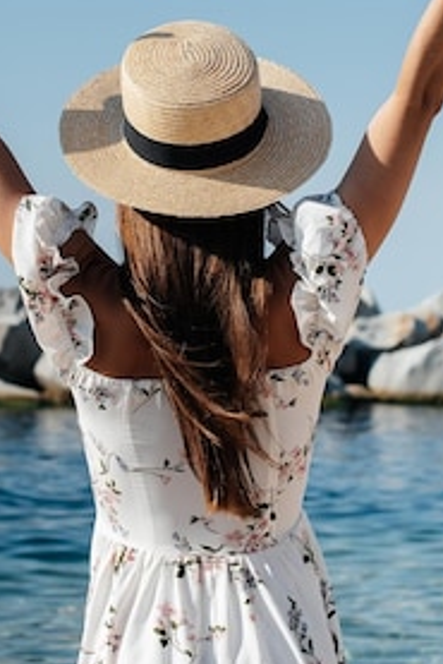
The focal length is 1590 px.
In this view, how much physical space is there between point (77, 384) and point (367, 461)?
43.4ft

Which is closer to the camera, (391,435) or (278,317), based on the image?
(278,317)

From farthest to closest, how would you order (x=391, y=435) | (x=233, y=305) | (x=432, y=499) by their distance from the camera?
(x=391, y=435)
(x=432, y=499)
(x=233, y=305)

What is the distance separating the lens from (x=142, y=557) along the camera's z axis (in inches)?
97.0

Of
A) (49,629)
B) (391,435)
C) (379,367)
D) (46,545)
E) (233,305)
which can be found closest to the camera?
(233,305)

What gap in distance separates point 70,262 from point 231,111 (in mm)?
332

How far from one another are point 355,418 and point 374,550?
865cm

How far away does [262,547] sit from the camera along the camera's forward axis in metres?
2.47

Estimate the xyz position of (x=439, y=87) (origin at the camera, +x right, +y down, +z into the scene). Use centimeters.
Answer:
(34, -38, 245)

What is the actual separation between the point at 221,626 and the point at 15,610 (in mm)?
6484

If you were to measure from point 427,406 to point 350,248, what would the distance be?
18.6 m

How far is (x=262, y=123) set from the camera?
8.07 ft

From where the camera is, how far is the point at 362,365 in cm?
2173

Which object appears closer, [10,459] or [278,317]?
[278,317]

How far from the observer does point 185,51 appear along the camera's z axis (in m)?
2.41

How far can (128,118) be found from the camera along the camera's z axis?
242 cm

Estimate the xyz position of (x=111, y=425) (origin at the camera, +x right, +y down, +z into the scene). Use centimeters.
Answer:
(-17, 14, 240)

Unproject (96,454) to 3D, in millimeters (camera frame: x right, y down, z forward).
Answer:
(-192, 188, 2452)

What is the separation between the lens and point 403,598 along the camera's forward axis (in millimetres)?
9027

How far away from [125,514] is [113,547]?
0.07 meters

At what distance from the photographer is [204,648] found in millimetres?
2404

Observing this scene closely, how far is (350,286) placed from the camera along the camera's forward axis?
234cm

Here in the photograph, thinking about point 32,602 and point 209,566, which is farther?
point 32,602
